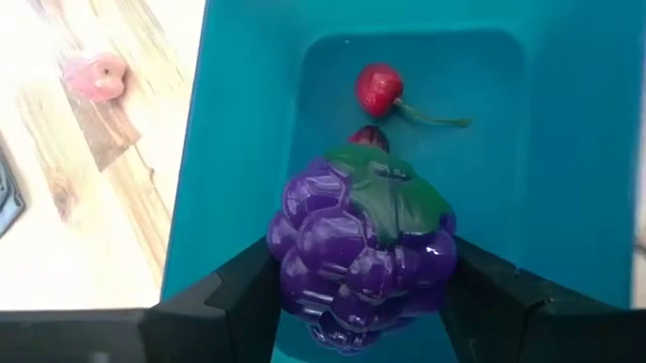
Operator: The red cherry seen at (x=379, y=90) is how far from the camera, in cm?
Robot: 14.1 cm
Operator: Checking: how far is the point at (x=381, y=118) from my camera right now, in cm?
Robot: 15.7 cm
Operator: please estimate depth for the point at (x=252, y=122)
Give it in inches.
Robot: 5.4 in
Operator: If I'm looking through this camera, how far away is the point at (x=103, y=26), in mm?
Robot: 221 mm
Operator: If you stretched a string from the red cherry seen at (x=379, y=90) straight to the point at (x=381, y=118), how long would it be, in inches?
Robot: 0.7 in
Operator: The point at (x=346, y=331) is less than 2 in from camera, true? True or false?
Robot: false
